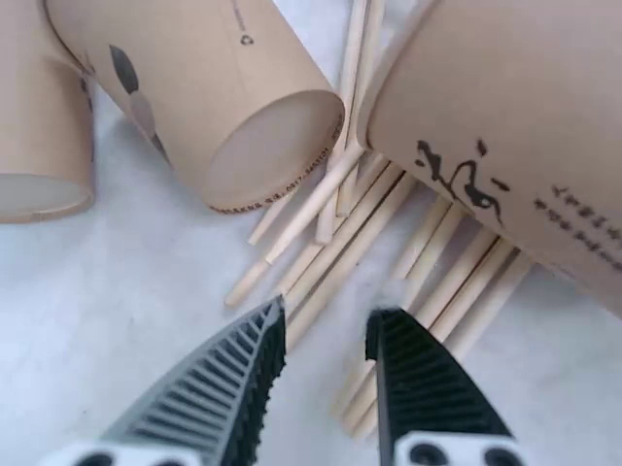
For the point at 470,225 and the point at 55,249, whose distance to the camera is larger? the point at 55,249
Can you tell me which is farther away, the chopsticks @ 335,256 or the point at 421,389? the chopsticks @ 335,256
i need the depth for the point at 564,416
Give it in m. 0.123 meters
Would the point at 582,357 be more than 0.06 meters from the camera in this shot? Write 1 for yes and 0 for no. 1
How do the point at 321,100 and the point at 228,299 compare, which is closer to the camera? the point at 321,100
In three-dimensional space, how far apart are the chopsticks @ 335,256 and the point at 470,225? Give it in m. 0.046 meters
